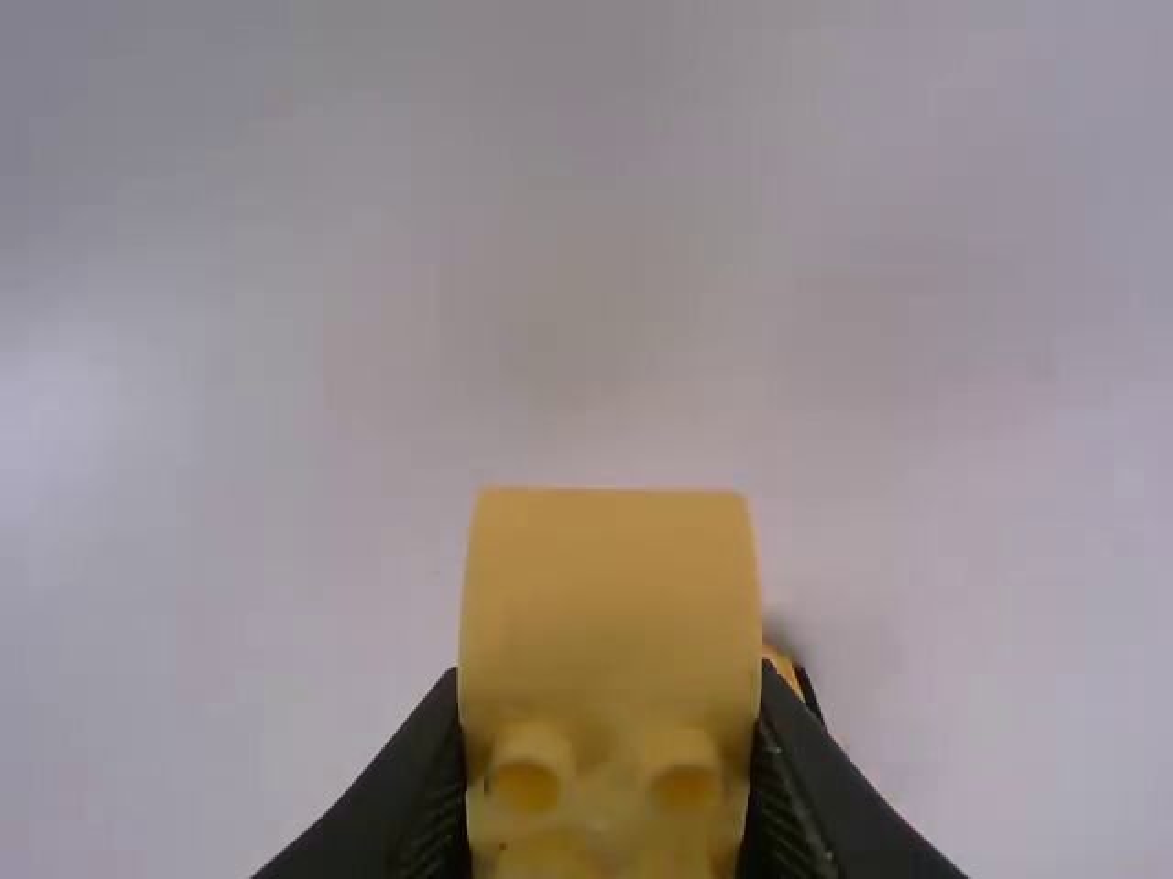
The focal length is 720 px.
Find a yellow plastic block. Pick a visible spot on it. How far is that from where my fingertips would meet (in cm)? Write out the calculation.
Where the fingertips would meet: at (606, 706), depth: about 9.5 cm
Yellow plastic block: at (613, 614), depth: about 7.6 cm
Ahead = object depth - fingertip depth = 7.6 - 9.5 = -1.9 cm
Right of the fingertips: about 0.1 cm
Down from the fingertips: about -1.7 cm
Total distance = sqrt(ahead^2 + right^2 + down^2) = sqrt((-1.9)^2 + 0.1^2 + (-1.7)^2) = 2.6 cm
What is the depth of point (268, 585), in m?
0.169
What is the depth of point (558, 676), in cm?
7.5
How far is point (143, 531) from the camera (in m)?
0.162
